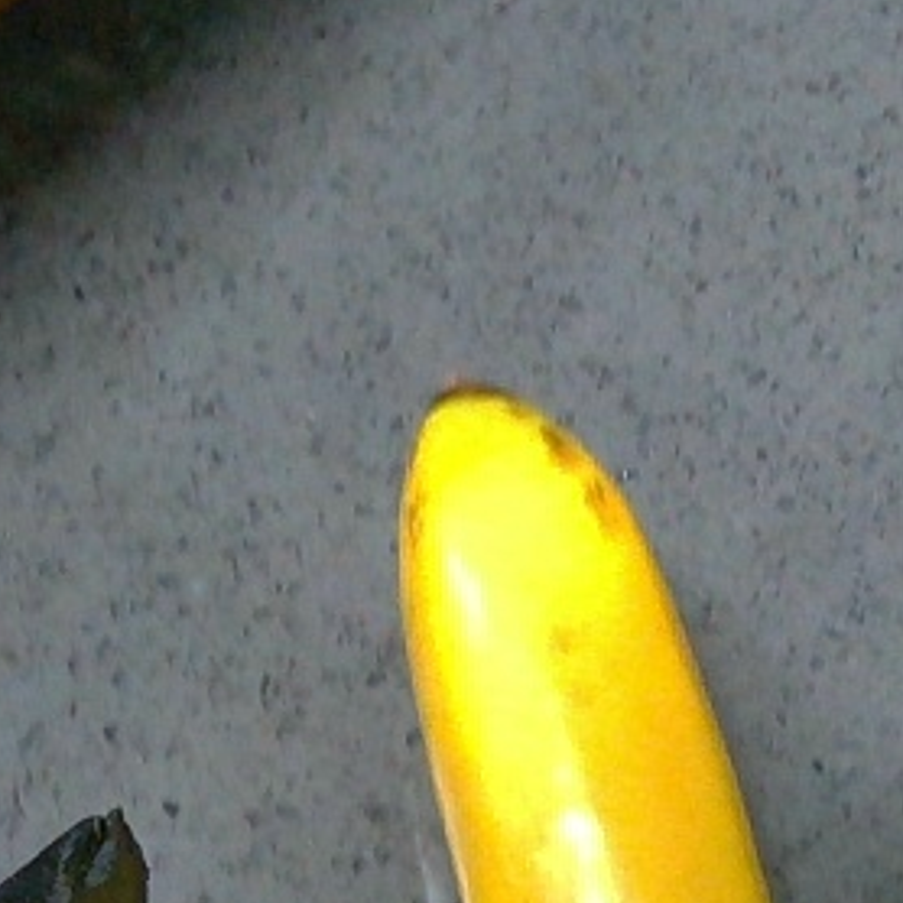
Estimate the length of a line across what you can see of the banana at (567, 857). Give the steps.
Real size ≈ 3.5 cm
Edges: (458, 870), (752, 836)
Size in pixels = sqrt((752 - 458)^2 + (870 - 836)^2) = 296 px
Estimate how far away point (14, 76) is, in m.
0.219
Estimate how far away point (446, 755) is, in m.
0.153
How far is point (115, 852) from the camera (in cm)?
9.5
